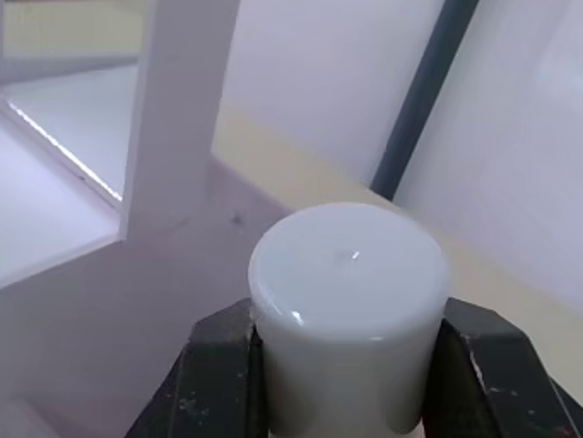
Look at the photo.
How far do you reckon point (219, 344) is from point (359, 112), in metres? 0.801 m
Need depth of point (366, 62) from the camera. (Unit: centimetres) 84.4 cm
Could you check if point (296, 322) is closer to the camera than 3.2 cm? No
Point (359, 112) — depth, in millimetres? 861 mm
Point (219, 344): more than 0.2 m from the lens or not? No
